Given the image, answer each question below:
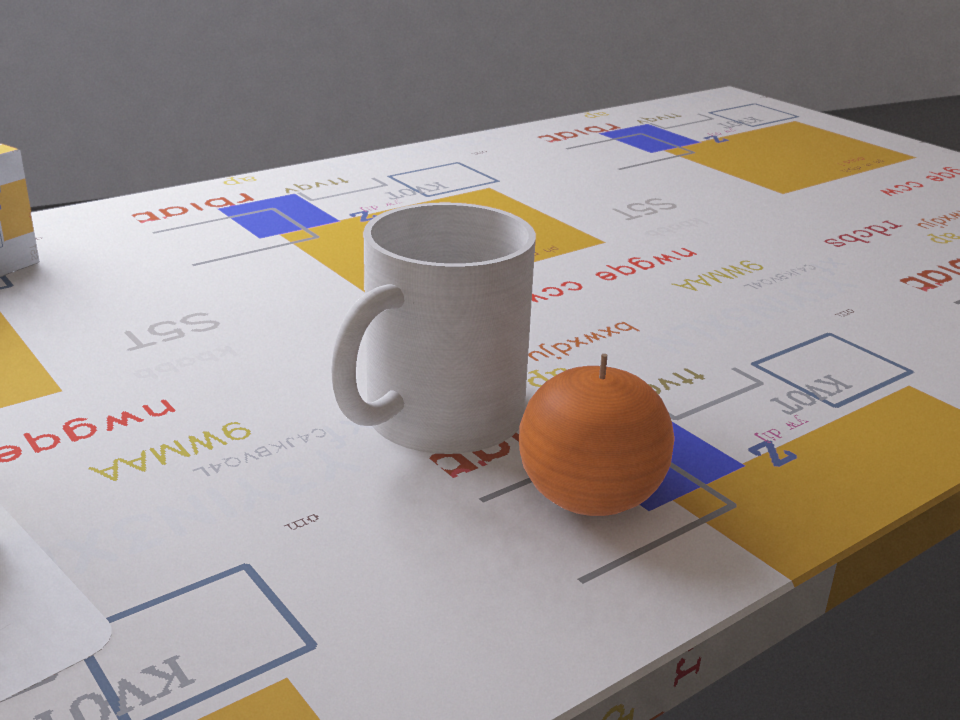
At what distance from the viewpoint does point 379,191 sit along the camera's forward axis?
76.7 centimetres

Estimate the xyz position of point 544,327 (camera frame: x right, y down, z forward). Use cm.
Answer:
(3.5, -1.8, 58.3)

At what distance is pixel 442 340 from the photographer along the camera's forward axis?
0.44 m

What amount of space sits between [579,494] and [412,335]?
0.10 m

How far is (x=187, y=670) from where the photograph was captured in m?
0.35

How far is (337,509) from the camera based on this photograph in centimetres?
43.2

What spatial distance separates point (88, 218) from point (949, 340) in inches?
21.05

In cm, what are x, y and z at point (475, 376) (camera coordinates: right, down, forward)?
(-0.2, 0.7, 45.4)

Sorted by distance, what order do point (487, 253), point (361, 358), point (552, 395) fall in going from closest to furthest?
point (552, 395), point (487, 253), point (361, 358)

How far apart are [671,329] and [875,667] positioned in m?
1.08

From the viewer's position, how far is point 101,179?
2.96 m

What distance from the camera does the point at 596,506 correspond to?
41.2cm

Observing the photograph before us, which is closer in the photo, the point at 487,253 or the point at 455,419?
the point at 455,419

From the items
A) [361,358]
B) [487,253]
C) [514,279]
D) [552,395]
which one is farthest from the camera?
[361,358]

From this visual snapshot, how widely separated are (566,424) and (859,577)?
0.461 feet

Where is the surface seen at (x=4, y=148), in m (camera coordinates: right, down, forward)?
(-0.268, -0.119, 0.602)

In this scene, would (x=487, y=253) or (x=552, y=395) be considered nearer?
(x=552, y=395)

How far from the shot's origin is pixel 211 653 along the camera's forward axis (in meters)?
0.36

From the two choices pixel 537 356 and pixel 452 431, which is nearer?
pixel 452 431

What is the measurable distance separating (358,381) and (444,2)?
287.4 cm

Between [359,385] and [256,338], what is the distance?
2.94 inches

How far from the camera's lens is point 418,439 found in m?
0.47

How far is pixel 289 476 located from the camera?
451 millimetres
